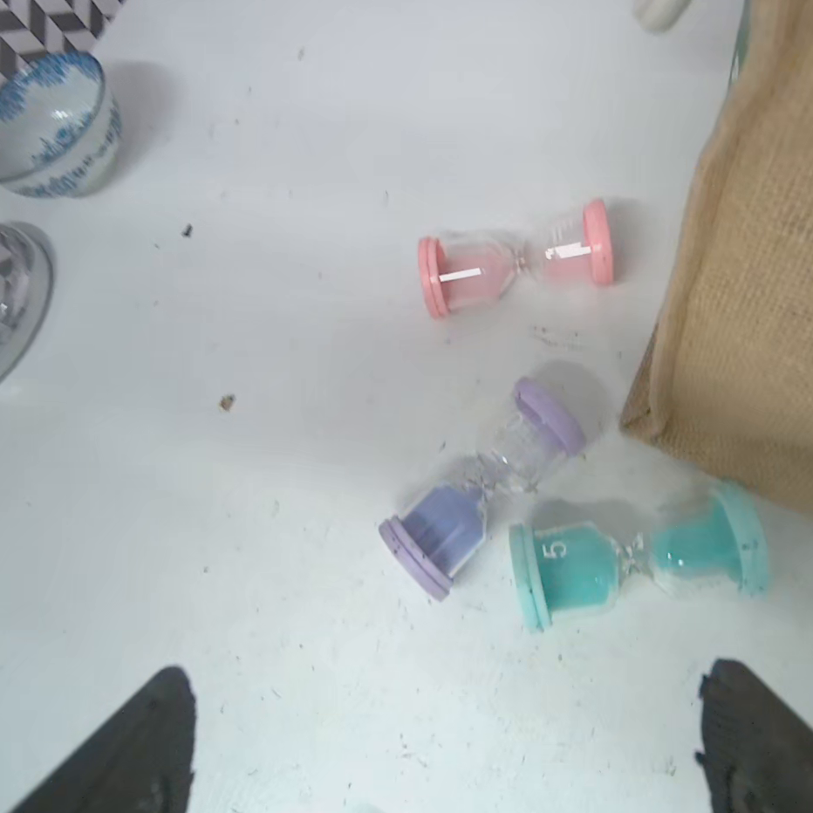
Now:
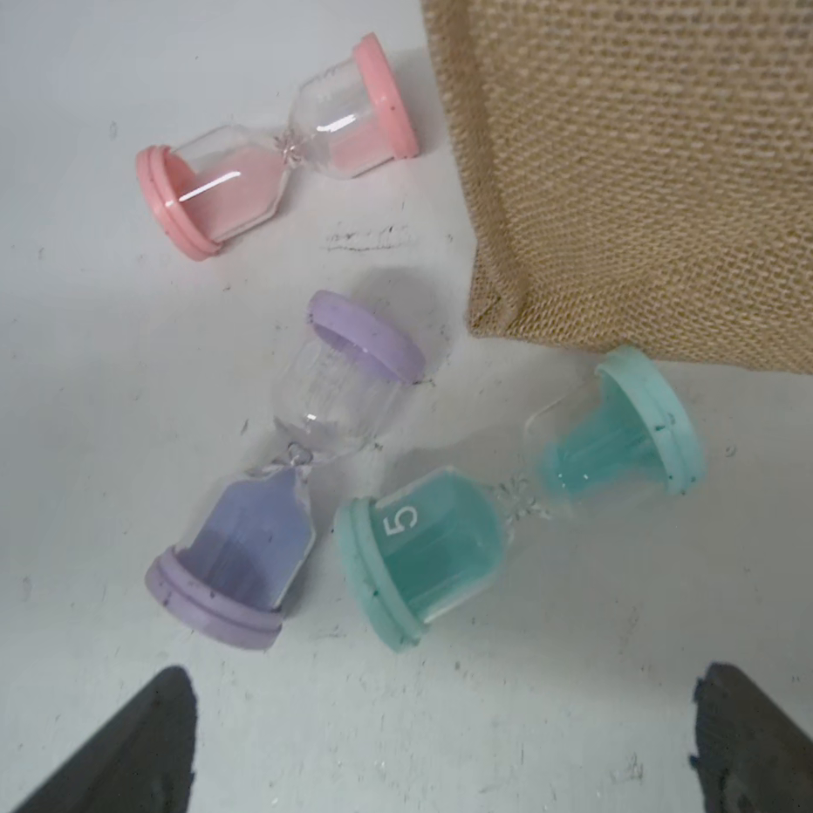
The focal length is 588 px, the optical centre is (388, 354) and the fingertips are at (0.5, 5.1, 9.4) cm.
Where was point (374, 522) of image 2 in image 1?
[536, 545]
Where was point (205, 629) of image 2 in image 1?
[415, 575]
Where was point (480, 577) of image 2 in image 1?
[596, 603]
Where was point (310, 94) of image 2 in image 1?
[546, 228]
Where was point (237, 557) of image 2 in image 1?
[435, 536]
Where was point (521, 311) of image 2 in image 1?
[664, 430]
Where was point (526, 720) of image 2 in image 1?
[600, 709]
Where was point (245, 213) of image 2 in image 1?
[477, 296]
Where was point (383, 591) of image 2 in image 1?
[535, 591]
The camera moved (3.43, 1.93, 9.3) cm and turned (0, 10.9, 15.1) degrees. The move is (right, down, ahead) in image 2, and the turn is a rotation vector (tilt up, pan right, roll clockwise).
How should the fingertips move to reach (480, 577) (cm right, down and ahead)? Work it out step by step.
Same point in image 1: (596, 603)
Lens distortion: small, but non-square pixels can throw off triangulation
Depth ≈ 16.2 cm
Right of the camera ≈ 2.5 cm
Down from the camera ≈ 5.7 cm
Offset = (right, down, depth) - fingertips = (2.5, 5.7, 16.2) - (0.5, 5.1, 9.4) = (2.0, 0.6, 6.8) cm
Would closing now pinch that exact spot? no
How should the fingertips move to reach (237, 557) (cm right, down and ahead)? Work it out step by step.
Same point in image 1: (435, 536)
Lens distortion: small
Without the rotation = (435, 536) rotated by (0, -10.9, -15.1) degrees = (370, 531)
Shift in x = 370 - 237 = 133 px
Pixels from centre = 370 - 388 = -18 px
Depth = (focal length × move right - pixels from centre × move ahead) / shift = (588 × 3.43 - (-18) × 9.3) / 133 = (2016.84 - (-167.4)) / 133 = 2184.24 / 133 = 16.4 cm
Right of the camera ≈ -4.2 cm
Down from the camera ≈ 5.3 cm
Offset = (right, down, depth) - fingertips = (-4.2, 5.3, 16.4) - (0.5, 5.1, 9.4) = (-4.7, 0.2, 7.0) cm
Would closing now pinch that exact spot? no
